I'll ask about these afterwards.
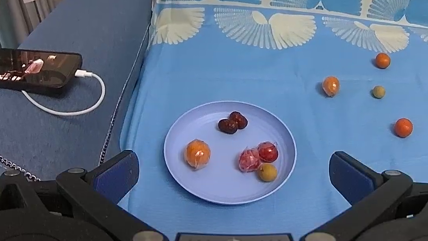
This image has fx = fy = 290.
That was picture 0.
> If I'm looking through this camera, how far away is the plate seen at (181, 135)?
approx. 0.467 metres
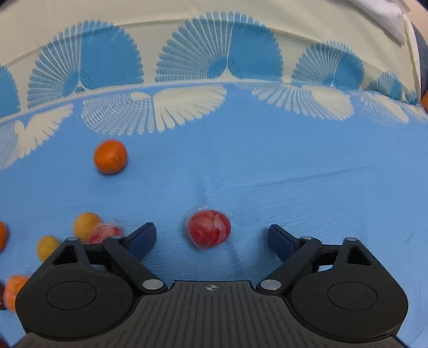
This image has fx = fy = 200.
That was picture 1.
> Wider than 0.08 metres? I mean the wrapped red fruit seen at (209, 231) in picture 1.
no
